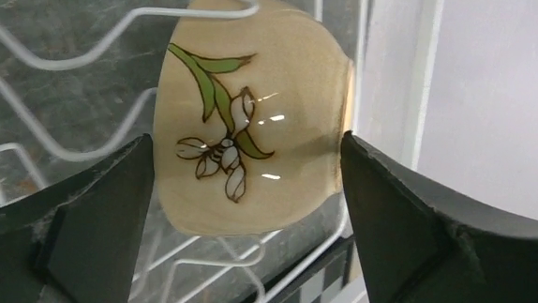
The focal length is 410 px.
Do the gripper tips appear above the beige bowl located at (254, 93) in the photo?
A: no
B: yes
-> A
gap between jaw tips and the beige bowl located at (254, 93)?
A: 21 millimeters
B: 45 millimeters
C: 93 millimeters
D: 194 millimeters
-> A
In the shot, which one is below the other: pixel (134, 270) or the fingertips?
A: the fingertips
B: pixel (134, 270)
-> B
